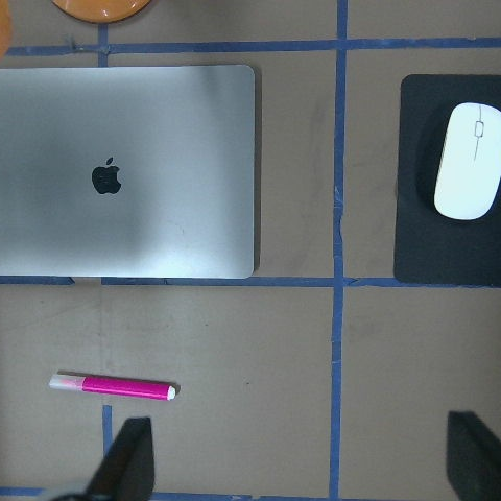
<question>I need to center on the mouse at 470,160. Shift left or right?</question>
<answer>right</answer>
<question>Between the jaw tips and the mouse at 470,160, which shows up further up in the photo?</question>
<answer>the mouse at 470,160</answer>
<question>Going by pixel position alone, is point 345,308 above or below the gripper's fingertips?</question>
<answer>above</answer>
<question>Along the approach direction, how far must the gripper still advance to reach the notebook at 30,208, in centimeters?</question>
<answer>35.1 centimeters</answer>
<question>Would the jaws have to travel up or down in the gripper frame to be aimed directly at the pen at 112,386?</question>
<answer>down</answer>
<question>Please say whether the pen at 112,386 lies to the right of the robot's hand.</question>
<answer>no</answer>
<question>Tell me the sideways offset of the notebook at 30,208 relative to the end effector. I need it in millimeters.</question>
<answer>253 millimeters left</answer>
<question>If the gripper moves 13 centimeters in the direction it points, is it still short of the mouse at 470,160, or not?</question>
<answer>yes</answer>
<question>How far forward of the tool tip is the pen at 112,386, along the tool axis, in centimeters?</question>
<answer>34.4 centimeters</answer>
